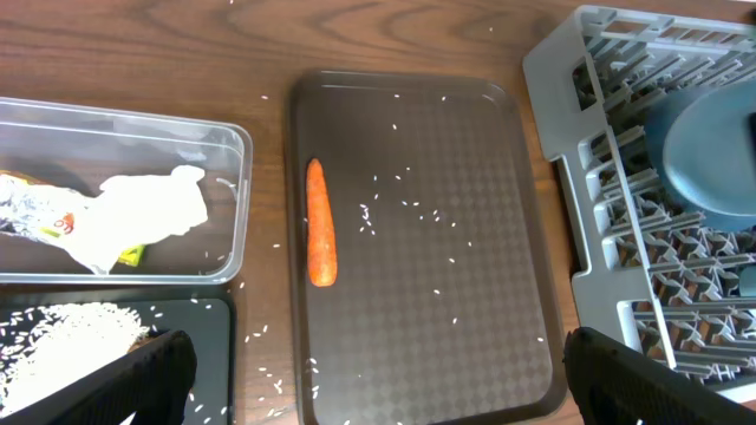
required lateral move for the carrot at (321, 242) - left
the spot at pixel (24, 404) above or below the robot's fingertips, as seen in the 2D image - below
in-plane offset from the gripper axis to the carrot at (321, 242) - left 58 mm, down 121 mm
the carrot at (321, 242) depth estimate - 379 mm
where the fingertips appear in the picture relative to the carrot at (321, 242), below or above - below
